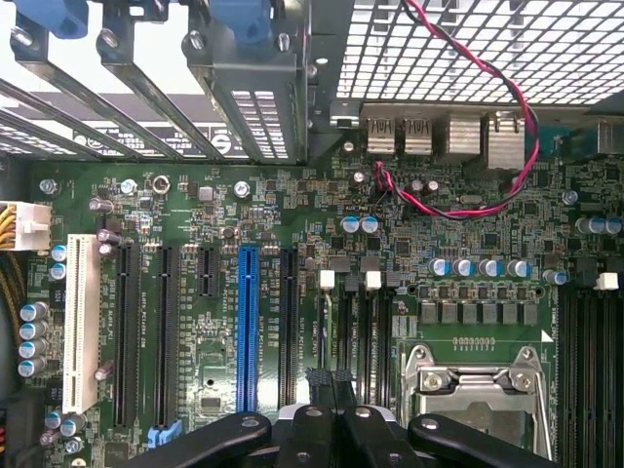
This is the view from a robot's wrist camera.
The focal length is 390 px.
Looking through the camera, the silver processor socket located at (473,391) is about 191 mm away.
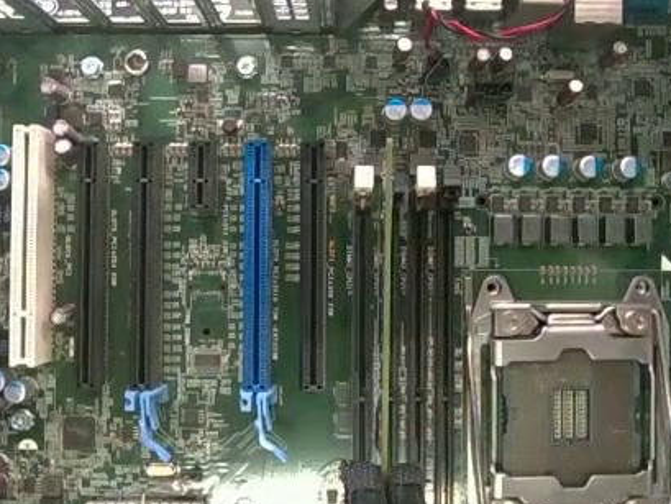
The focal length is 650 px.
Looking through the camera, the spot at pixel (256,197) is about 236 mm away.
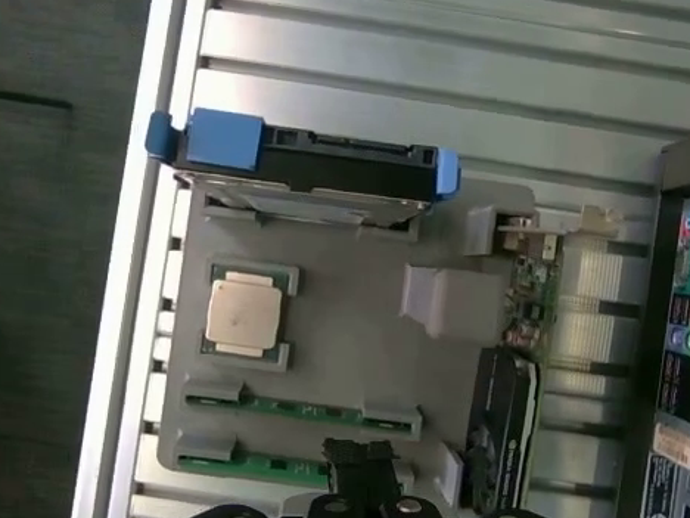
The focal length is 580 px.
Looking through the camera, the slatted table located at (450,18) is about 379 mm away.
